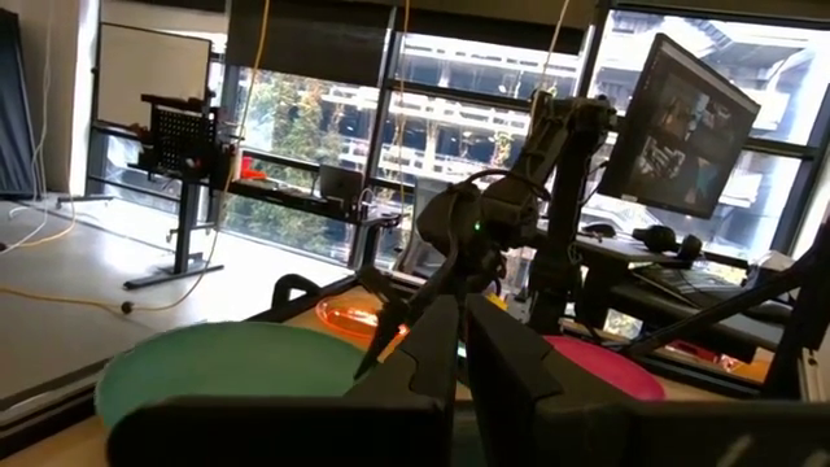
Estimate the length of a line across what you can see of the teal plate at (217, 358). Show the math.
Real size ≈ 24.5 cm
Opposite edges: (99, 383), (357, 348)
Size in pixels = √((357 - 99)² + (383 - 348)²) = 260 px
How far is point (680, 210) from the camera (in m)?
1.139
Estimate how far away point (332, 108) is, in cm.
342.7
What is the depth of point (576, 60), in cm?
307.7
